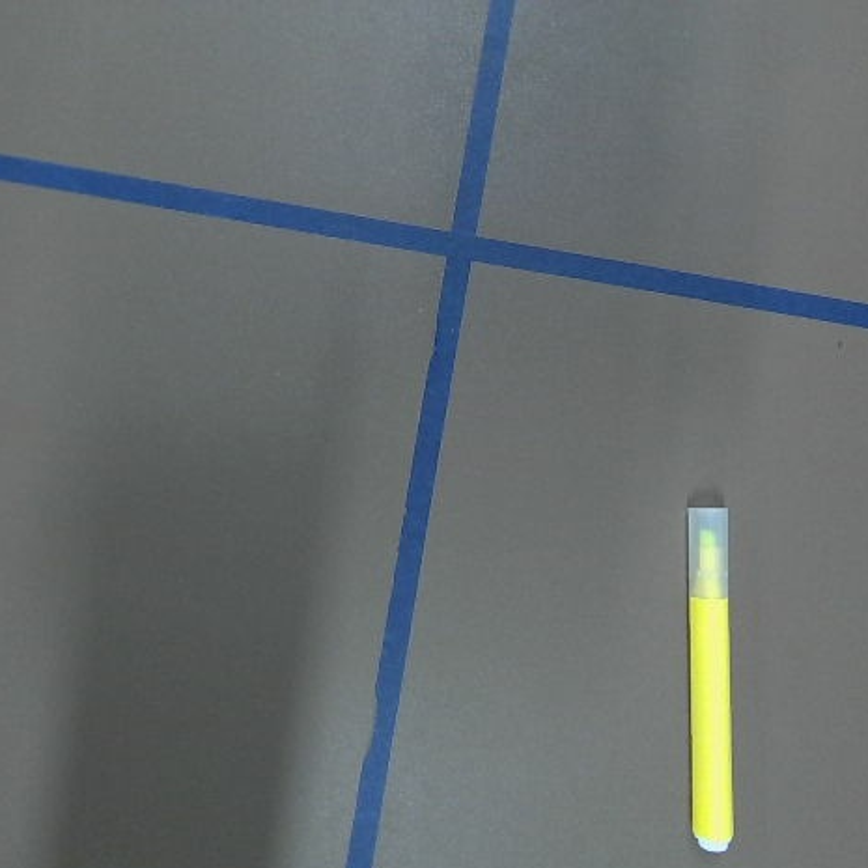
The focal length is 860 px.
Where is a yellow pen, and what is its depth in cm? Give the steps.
Position in the image: (710, 680)
Edge pixels: (706, 508), (714, 851)
Size in the image = √((714 - 706)² + (851 - 508)²) = 343 px
True size ≈ 13.7 cm
Distance = focal length · true size / size in the image = 860 · 13.7 / 343 = 34.3 cm
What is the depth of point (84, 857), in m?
0.332
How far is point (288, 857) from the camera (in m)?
0.337
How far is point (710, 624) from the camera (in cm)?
34.5
